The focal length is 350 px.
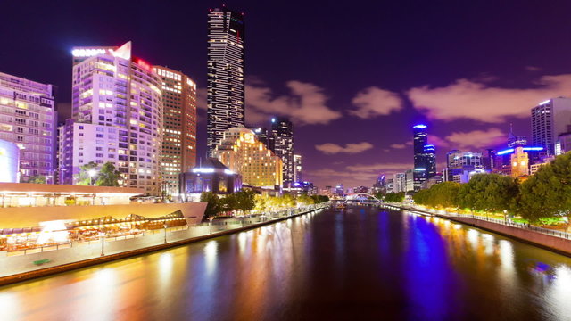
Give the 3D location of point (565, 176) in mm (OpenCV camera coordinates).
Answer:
(31030, 1732, 38844)

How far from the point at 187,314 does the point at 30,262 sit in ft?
41.1

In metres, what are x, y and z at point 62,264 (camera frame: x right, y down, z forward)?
(-15.38, 7.18, 24.19)

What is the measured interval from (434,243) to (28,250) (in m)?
43.0

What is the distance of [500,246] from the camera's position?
134 ft

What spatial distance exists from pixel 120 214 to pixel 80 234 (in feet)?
52.8

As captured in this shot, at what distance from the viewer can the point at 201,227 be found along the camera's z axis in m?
44.6

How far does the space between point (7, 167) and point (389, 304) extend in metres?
59.7

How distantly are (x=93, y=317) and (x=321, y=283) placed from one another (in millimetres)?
13664

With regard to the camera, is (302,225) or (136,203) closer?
(136,203)

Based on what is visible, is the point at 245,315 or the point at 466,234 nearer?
the point at 245,315

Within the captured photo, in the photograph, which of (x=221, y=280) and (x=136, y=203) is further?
(x=136, y=203)

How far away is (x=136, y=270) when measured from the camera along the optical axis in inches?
1001

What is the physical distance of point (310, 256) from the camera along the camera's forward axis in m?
35.7

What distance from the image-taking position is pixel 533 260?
31344 millimetres

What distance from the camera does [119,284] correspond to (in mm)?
21422

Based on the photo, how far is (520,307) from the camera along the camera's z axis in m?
18.6

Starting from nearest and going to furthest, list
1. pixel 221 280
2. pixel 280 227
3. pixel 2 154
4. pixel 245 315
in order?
pixel 245 315 < pixel 221 280 < pixel 2 154 < pixel 280 227

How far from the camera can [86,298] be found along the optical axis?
18.9m

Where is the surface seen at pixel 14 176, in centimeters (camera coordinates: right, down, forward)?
(-4365, 266, 5644)

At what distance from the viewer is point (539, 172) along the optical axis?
143ft

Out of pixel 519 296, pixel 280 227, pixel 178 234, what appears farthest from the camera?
pixel 280 227

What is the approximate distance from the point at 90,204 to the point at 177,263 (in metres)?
26.6
